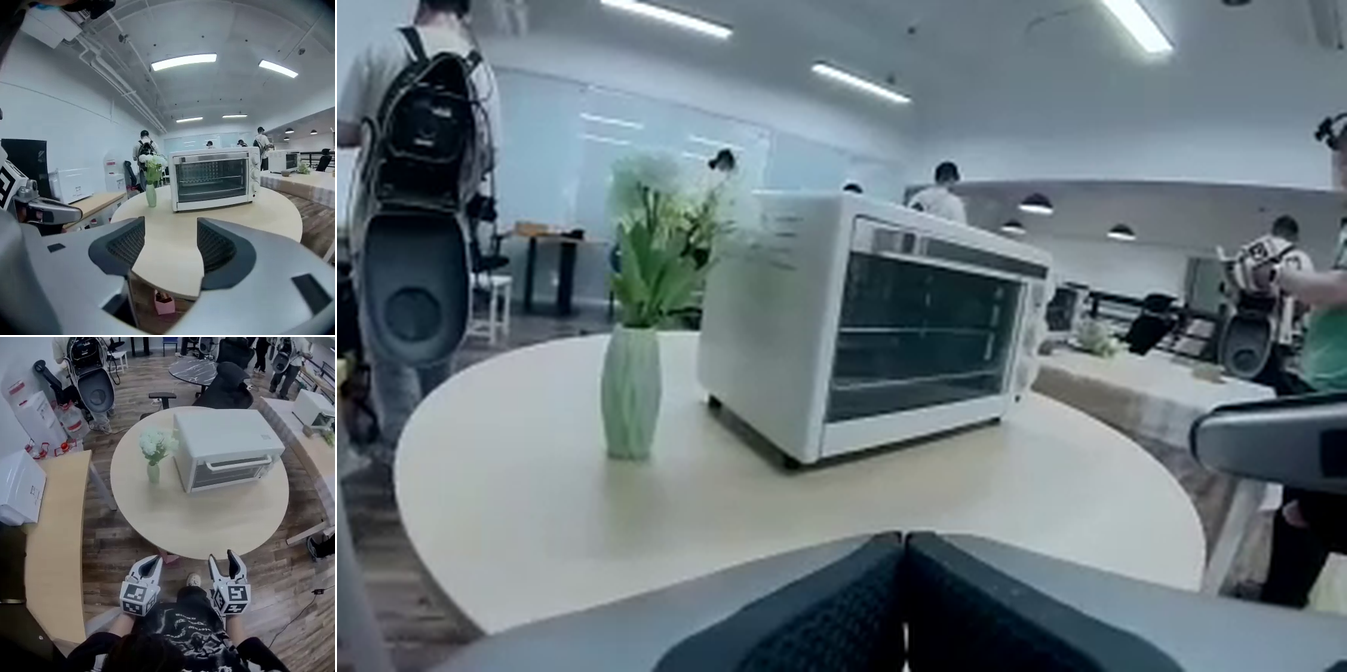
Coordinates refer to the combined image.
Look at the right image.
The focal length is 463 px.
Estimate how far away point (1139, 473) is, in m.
0.591
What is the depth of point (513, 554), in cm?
24.2
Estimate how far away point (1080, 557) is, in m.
0.379
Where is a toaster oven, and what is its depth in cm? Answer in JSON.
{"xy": [873, 320], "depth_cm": 46.6}
